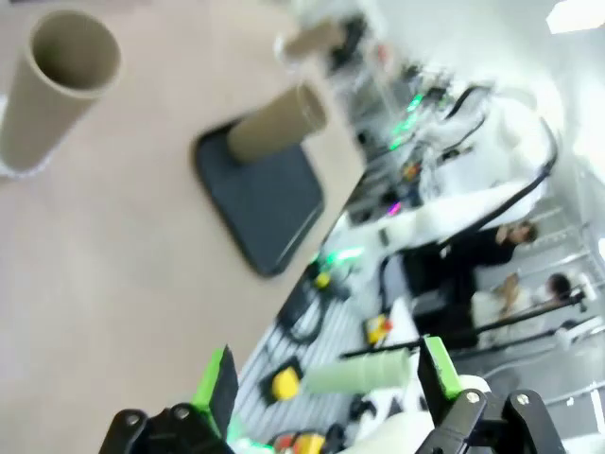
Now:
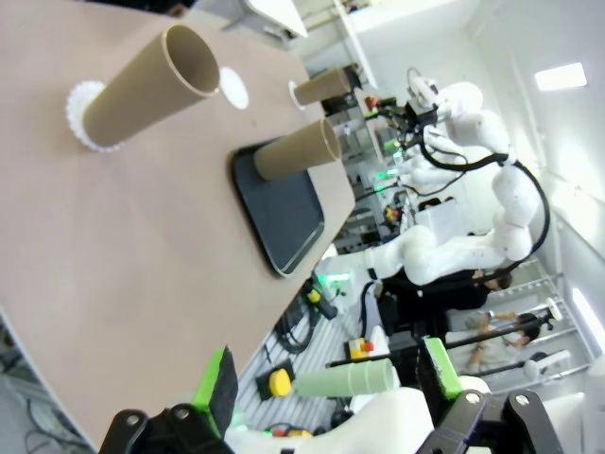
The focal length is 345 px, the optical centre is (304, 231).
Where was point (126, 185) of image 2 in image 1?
[54, 210]
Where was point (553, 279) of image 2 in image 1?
[579, 230]
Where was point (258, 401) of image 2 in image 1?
[262, 407]
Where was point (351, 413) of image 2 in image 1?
[369, 404]
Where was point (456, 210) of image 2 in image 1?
[475, 163]
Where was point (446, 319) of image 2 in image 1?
[473, 278]
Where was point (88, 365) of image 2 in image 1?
[37, 425]
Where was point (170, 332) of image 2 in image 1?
[128, 372]
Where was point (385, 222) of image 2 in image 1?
[402, 182]
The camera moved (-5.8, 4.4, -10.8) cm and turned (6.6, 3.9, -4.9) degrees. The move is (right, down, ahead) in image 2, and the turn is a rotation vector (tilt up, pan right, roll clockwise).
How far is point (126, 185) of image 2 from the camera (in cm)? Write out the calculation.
Match in image 1: (54, 210)
Lens distortion: too large to triangulate
Estimated depth ≈ 38.2 cm
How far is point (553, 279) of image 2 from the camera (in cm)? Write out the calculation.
Match in image 1: (579, 230)
Lens distortion: too large to triangulate
Estimated depth ≈ 370.2 cm
